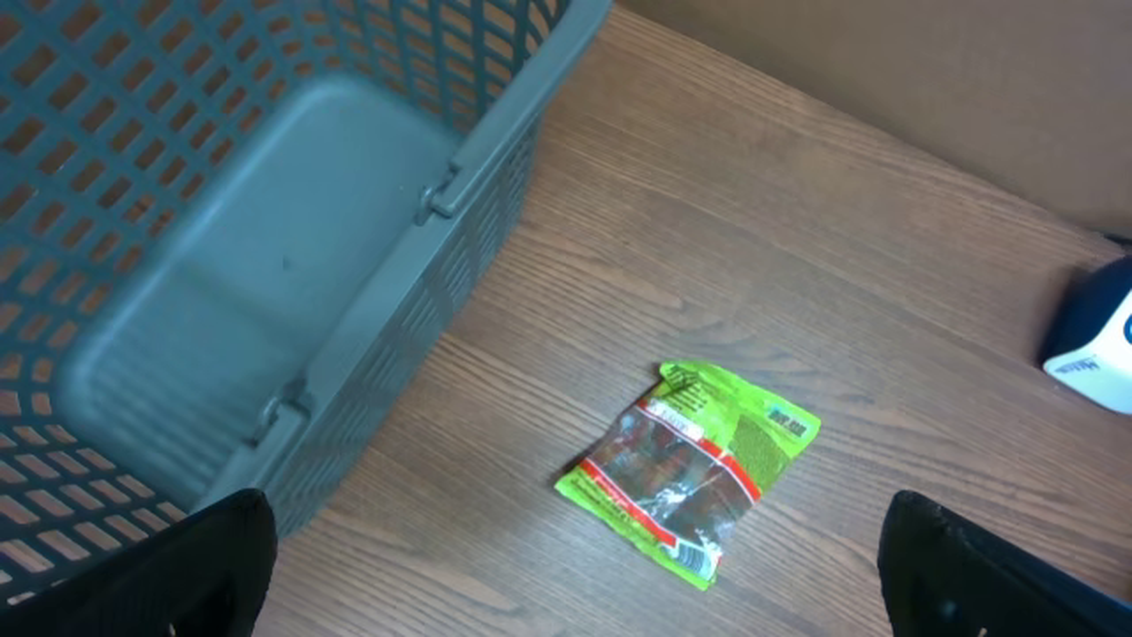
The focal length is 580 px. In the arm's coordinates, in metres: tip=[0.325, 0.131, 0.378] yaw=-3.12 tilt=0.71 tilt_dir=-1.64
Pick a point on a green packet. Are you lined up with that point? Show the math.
Green packet: at (701, 445)
Going straight down, the gripper lands at: (528, 479)
Error right in the image: about 0.132 m
Error up in the image: about 0.027 m
Image right, in the arm's axes = (cos(yaw), sin(yaw)) = (cos(-3.12), sin(-3.12)) = (-1.000, -0.022)
Image up, in the arm's axes = (-sin(yaw), cos(yaw)) = (0.022, -1.000)
Move = error right * image right + error up * image up = 0.132 * (-1.000, -0.022) + 0.027 * (0.022, -1.000) = (-0.131, -0.030) m
Goal = tip + move = (0.325, 0.131) + (-0.131, -0.030) = (0.194, 0.101) m
Length of the move = sqrt((-0.131)^2 + (-0.030)^2) = 0.134 m
Lined up (within 0.02 m)? 0.134 >= 0.02, so no
